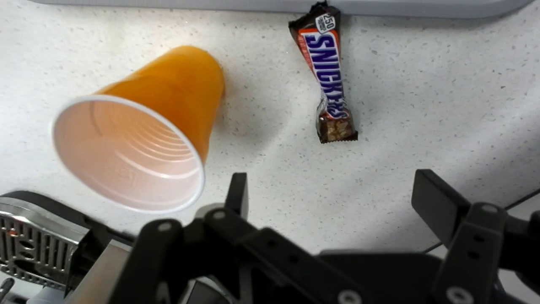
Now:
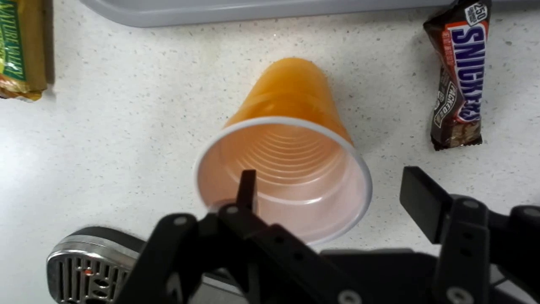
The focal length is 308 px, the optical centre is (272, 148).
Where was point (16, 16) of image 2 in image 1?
out of view
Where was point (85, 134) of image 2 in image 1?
[6, 100]
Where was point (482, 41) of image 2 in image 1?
[334, 48]
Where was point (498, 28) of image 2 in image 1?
[364, 38]
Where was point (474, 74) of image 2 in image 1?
[330, 76]
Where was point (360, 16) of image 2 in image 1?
[245, 14]
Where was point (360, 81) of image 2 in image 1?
[252, 73]
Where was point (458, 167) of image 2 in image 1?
[346, 160]
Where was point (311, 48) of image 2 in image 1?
[205, 39]
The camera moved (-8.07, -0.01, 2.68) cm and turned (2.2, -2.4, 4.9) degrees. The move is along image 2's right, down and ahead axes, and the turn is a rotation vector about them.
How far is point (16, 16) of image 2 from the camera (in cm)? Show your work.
Match in image 1: out of view, so can't triangulate
Estimated depth: about 21.5 cm
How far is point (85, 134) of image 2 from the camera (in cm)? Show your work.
Match in image 1: (6, 100)
Lens distortion: small
With the camera's turn undone = (6, 100) rotated by (-2.2, 2.4, -4.9) degrees = (26, 135)
Parallax in x = 26 - 85 = -59 px
Pixels from centre = 26 - 272 = -246 px
Depth = (focal length * move right - pixels from centre * move ahead) / parallax = (308 * (-8.07) - (-246) * 2.68) / (-59) = (-2485.56 - (-659.28)) / (-59) = -1826.28 / (-59) = 31.0 cm
